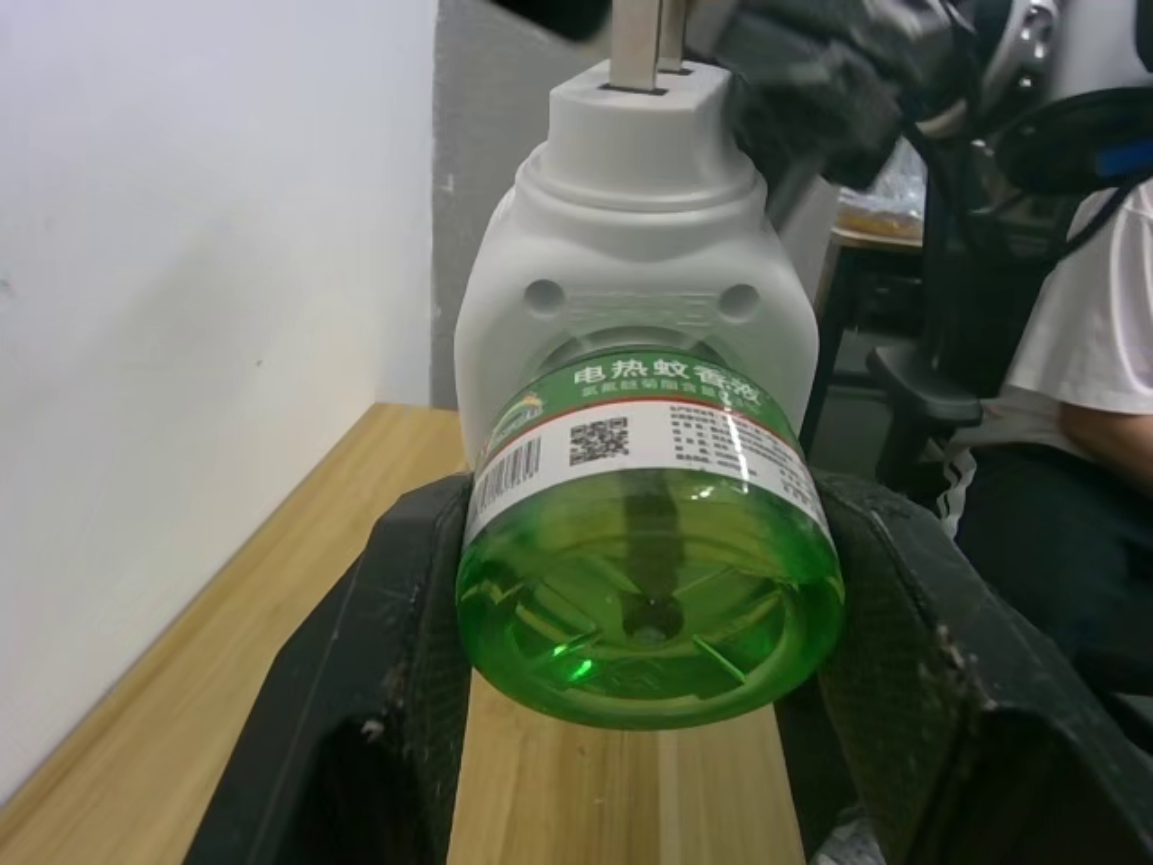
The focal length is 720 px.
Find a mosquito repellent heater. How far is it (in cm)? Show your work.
Position in the image: (622, 271)
Edges: (646, 92), (651, 726)
Size in pixels = √((651 − 646)² + (726 − 92)²) = 634 px
Physical size ≈ 7.8 cm
Depth = focal length × physical size / size in pixels = 720 × 7.8 / 634 = 8.9 cm
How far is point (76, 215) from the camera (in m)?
0.26
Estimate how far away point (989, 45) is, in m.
0.24
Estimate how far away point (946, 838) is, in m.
0.06
